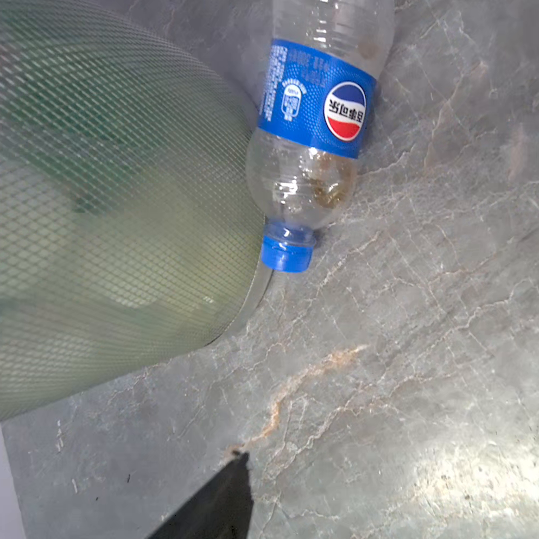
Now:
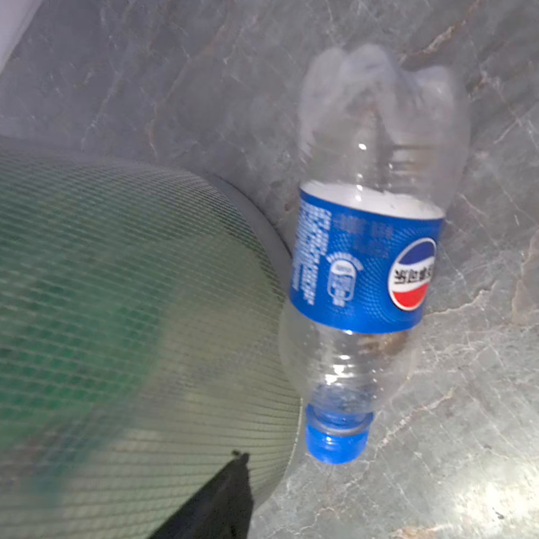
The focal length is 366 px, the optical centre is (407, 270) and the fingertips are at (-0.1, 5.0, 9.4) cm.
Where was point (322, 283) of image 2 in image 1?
[277, 103]
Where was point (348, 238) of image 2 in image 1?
[298, 68]
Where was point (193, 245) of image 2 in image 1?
[192, 104]
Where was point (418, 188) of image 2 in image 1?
[351, 41]
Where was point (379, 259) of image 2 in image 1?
[318, 87]
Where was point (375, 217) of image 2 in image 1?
[317, 54]
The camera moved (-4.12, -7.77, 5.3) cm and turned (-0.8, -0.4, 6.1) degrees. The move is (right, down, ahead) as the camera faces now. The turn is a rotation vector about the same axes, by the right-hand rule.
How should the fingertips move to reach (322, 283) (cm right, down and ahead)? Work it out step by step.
Same point in image 1: (277, 103)
Lens distortion: small, but non-square pixels can throw off triangulation
Depth by eye ≈ 12.9 cm
Right of the camera = (x - centre x) × depth / focal length = (322 - 407) × 12.9 / 366 = -3.0 cm
Down from the camera = (y - centre y) × depth / focal length = (283 - 270) × 12.9 / 366 = 0.5 cm
Offset = (right, down, depth) - fingertips = (-3.0, 0.5, 12.9) - (-0.1, 5.0, 9.4) = (-2.9, -4.5, 3.5) cm
Between the fingers? no
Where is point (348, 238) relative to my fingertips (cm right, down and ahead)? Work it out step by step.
Same point in image 1: (298, 68)
Lens distortion: small, but non-square pixels can throw off triangulation
Depth by eye ≈ 12.3 cm
Right of the camera = (x - centre x) × depth / focal length = (348 - 407) × 12.3 / 366 = -2.0 cm
Down from the camera = (y - centre y) × depth / focal length = (238 - 270) × 12.3 / 366 = -1.1 cm
Offset = (right, down, depth) - fingertips = (-2.0, -1.1, 12.3) - (-0.1, 5.0, 9.4) = (-1.9, -6.1, 2.9) cm
Between the fingers? no
